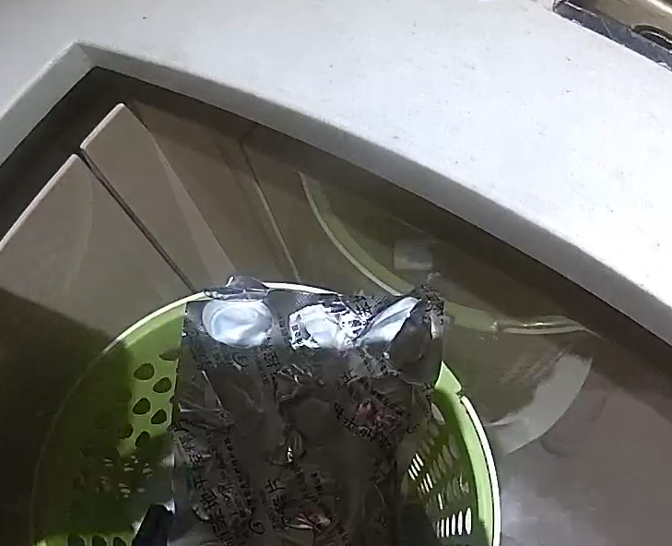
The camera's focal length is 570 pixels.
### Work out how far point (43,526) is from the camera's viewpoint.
About 0.277 m.

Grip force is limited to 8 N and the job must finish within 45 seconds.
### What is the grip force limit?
8 N

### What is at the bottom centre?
It is a crumpled silver foil pack with dark printing on it.

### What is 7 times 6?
Seven times six is 42.

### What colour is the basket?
The basket is green with a pale rim.

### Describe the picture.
A crumpled foil pack sits over a round, perforated green container, with a pale countertop edge above and smooth brownish panels behind.

